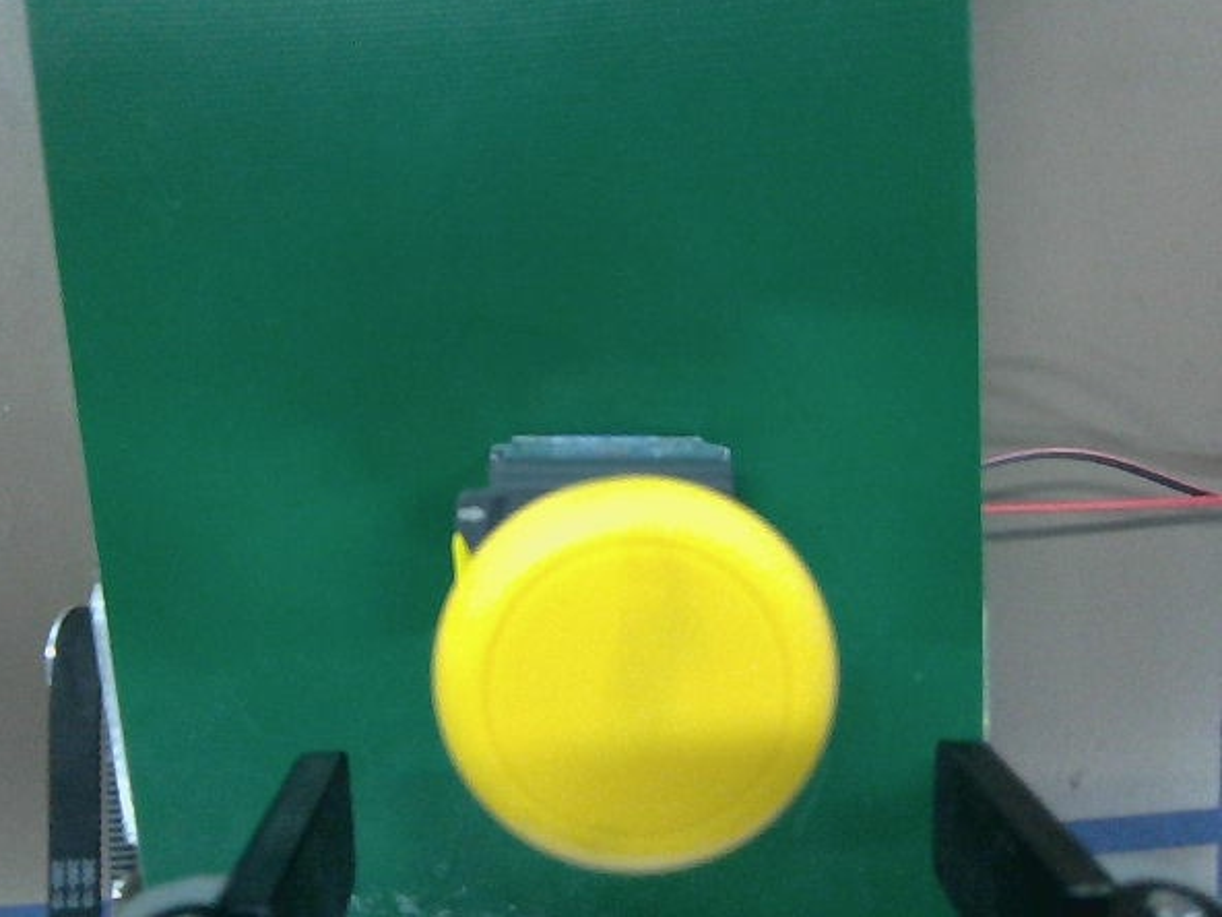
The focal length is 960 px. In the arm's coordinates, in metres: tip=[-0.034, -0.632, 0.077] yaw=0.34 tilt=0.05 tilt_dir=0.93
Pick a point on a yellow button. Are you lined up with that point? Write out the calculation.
Yellow button: pixel (634, 672)
Spot straight below the gripper: (636, 767)
Error right in the picture: about -0.002 m
Error up in the picture: about 0.024 m
Picture right, in the arm's axes = (cos(yaw), sin(yaw)) = (cos(0.34), sin(0.34)) = (0.943, 0.333)
Picture up, in the arm's axes = (-sin(yaw), cos(yaw)) = (-0.333, 0.943)
Move = error right * picture right + error up * picture up = -0.002 * (0.943, 0.333) + 0.024 * (-0.333, 0.943) = (-0.010, 0.022) m
New position = tip + move = (-0.034, -0.632) + (-0.010, 0.022) = (-0.044, -0.610) m
Length of the move = sqrt((-0.010)^2 + 0.022^2) = 0.024 m
Lined up (within 0.02 m)? 0.024 >= 0.02, so no
